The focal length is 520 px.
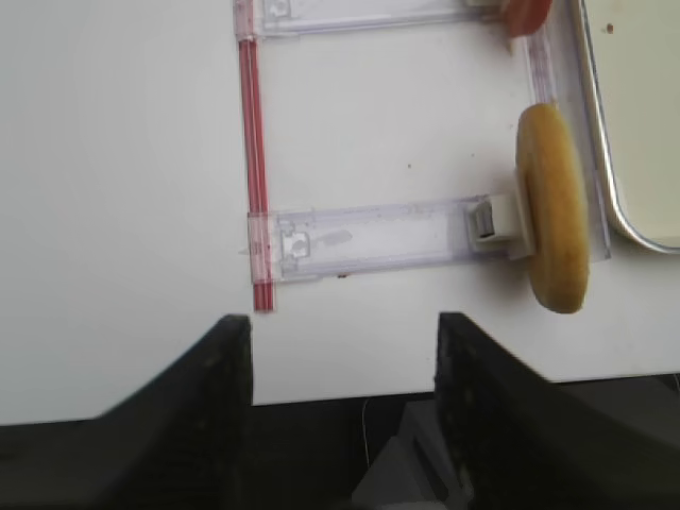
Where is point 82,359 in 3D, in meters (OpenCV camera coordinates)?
(-0.138, 0.069, 0.280)

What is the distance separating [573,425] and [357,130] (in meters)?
0.24

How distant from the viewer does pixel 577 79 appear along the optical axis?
0.30 metres

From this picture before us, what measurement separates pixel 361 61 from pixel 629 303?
19.9 cm

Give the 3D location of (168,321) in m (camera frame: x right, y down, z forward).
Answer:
(-0.093, 0.049, 0.282)

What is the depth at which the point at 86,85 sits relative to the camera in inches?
11.84

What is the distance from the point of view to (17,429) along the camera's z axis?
0.29 m

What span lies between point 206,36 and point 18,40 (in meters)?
0.11

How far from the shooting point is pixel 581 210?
0.19m

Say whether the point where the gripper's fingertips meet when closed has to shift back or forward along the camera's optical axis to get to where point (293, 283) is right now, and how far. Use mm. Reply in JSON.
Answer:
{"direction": "forward", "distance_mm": 164}

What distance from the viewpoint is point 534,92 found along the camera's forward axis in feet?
0.98

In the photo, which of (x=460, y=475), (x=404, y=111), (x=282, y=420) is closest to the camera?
(x=460, y=475)

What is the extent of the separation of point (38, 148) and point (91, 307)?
0.10 metres

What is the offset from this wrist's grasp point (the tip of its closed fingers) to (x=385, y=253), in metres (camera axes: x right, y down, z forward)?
(0.023, -0.015, 0.165)

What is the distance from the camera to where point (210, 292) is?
28.4 cm

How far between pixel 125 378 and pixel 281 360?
0.08 metres

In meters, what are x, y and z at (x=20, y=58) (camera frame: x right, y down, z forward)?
(-0.185, -0.099, 0.303)

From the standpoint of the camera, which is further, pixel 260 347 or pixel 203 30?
pixel 203 30

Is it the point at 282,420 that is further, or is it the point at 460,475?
the point at 282,420

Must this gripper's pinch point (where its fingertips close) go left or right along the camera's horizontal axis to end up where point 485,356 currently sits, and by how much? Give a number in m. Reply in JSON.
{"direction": "right", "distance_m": 0.025}

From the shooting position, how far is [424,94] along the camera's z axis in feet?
0.98

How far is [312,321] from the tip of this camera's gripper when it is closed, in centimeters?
16.3

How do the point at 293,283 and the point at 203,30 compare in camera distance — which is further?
the point at 203,30

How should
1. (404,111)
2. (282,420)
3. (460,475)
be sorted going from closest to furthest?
(460,475) → (282,420) → (404,111)

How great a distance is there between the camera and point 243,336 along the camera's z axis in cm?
10.9

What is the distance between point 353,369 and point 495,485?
0.20m

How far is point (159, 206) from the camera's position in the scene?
291mm
